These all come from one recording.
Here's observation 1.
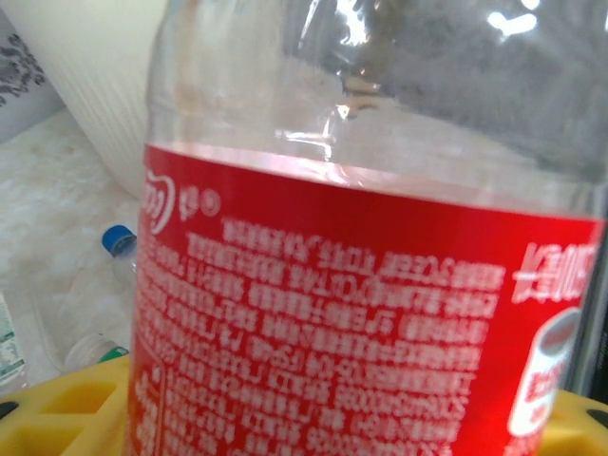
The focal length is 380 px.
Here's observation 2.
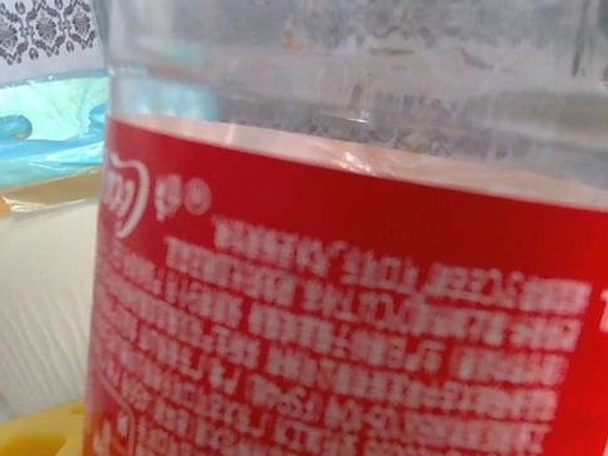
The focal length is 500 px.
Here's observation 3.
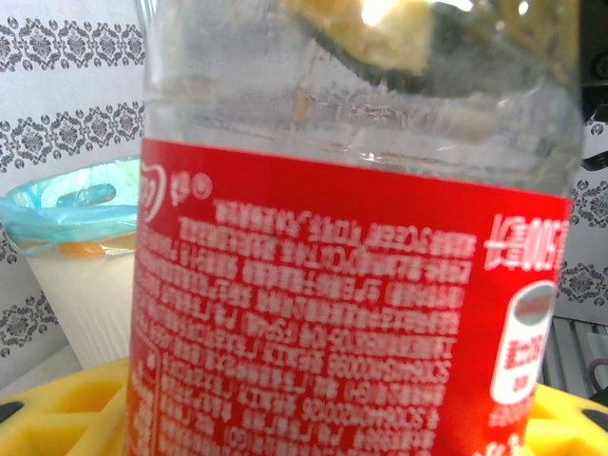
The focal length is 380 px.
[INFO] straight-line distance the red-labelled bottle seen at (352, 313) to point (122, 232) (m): 0.345
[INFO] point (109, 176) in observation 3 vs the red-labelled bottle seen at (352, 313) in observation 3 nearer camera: red-labelled bottle seen at (352, 313) in observation 3
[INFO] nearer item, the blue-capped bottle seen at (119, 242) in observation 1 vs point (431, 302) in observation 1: point (431, 302) in observation 1
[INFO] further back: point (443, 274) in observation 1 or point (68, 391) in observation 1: point (68, 391) in observation 1
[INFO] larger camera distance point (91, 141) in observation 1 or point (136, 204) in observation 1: point (136, 204) in observation 1
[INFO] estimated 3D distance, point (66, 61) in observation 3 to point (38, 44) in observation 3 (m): 0.043
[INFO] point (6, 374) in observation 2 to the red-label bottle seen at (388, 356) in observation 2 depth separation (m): 0.371
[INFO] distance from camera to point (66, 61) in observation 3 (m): 0.603
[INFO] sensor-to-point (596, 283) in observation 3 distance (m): 0.570
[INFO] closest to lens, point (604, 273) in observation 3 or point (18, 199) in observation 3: point (18, 199) in observation 3
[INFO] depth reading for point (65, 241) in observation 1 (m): 0.424
